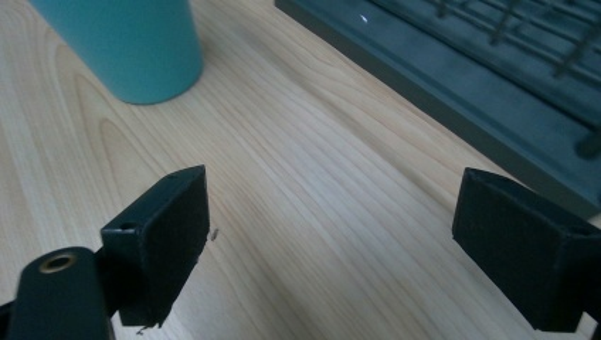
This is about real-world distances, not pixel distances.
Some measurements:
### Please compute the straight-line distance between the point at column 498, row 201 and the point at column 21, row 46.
That's roughly 29.5 centimetres.

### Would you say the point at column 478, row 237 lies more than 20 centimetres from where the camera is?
nope

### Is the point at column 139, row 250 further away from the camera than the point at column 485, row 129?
nope

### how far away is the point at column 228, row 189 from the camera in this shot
Roughly 14.7 centimetres.

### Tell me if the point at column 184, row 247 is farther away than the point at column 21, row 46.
nope

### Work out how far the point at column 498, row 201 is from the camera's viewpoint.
Maybe 7.4 centimetres.

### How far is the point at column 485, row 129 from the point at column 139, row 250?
15.2 centimetres

